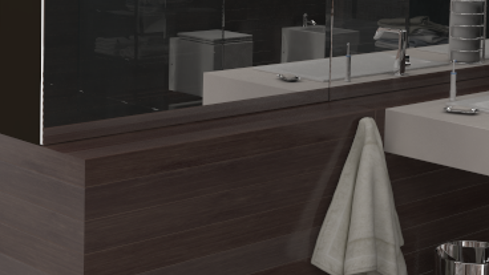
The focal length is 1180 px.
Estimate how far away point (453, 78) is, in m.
3.701
